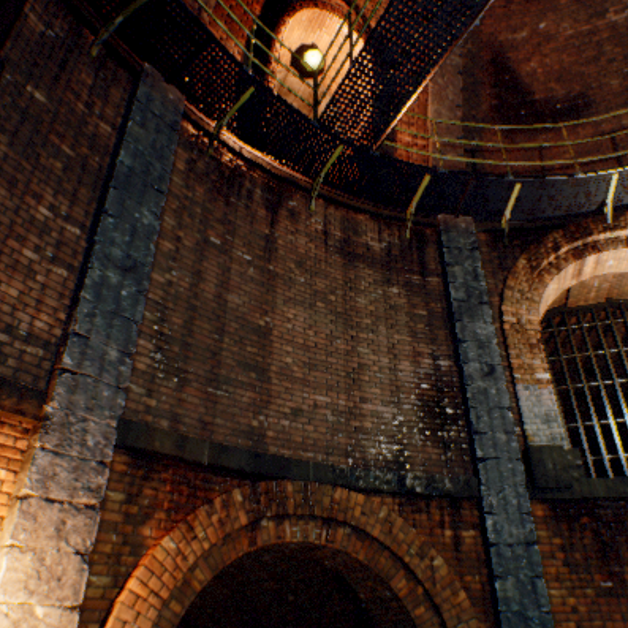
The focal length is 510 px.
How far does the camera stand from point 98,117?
6405mm

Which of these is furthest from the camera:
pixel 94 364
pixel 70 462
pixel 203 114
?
pixel 203 114

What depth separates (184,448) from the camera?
534cm

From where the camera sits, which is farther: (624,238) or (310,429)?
(624,238)

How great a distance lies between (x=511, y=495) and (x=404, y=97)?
5852mm

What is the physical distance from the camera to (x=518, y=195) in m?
9.07

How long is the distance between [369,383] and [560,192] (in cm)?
505

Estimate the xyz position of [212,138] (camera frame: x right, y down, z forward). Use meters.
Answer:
(-1.50, -2.59, 7.89)

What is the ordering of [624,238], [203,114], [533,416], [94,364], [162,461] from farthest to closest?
[624,238] > [203,114] > [533,416] > [162,461] > [94,364]

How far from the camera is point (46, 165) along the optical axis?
18.1 ft

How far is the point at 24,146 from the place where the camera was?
5.35 meters

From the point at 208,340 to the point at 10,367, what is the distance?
2.27 m

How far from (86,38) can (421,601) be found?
806 centimetres

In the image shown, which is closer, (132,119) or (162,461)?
(162,461)

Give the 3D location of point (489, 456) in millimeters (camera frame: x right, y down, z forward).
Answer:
(2489, 2032, 6911)

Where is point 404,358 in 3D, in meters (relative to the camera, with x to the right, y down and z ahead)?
(1.42, 0.72, 7.78)

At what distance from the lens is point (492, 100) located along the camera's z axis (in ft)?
35.5

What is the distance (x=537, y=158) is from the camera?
10.3 metres

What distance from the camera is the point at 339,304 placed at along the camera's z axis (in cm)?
791

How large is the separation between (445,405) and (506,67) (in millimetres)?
7701

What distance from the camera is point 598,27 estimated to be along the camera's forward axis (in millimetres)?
10575

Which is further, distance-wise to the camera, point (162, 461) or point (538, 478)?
point (538, 478)

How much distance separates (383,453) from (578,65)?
9150mm
